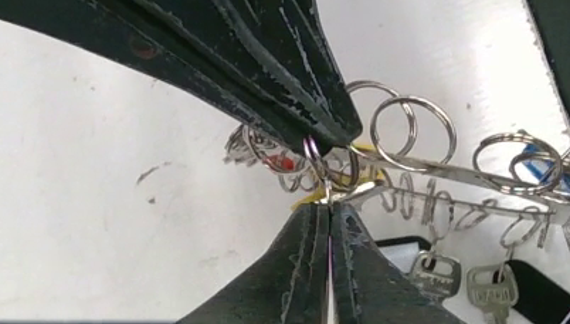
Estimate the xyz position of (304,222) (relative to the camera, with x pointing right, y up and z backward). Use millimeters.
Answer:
(4, -12, -129)

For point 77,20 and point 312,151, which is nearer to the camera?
point 77,20

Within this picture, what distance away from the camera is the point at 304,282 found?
96 mm

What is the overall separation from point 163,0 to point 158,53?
0.01m

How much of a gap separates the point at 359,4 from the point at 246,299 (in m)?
0.26

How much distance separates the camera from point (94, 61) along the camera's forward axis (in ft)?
1.31

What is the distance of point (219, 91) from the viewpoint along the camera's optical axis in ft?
0.44

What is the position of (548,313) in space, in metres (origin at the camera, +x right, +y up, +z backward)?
(0.121, -0.069, -0.275)

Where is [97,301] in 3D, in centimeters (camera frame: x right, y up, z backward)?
(-11.4, -8.5, -38.9)

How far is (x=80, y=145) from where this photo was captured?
40.2 cm

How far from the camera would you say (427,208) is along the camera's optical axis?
297mm

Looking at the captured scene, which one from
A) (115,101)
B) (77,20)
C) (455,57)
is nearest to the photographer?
(77,20)

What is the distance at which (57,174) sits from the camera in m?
0.41

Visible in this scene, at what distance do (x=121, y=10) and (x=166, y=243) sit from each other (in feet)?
0.87

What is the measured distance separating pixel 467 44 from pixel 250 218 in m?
0.15

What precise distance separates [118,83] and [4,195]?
114 mm

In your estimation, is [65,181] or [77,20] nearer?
[77,20]

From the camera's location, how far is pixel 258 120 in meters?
0.14

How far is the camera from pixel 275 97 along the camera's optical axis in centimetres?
13.7

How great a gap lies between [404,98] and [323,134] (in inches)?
6.61

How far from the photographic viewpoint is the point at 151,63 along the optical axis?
0.13 metres

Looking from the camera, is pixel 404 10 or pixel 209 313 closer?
pixel 209 313

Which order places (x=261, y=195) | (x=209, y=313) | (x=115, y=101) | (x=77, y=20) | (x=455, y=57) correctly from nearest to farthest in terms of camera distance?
(x=209, y=313) < (x=77, y=20) < (x=455, y=57) < (x=261, y=195) < (x=115, y=101)
